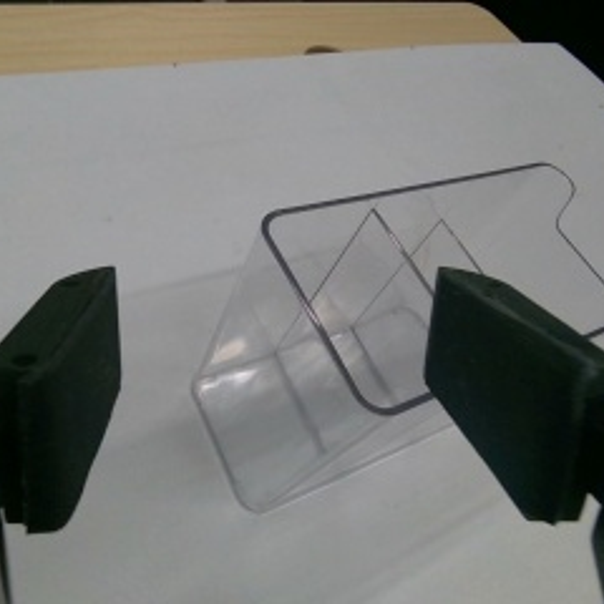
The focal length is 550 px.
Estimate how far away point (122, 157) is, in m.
0.29
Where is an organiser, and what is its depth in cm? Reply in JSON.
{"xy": [315, 398], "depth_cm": 14.0}
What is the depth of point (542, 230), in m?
0.21
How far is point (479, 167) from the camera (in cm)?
36.6
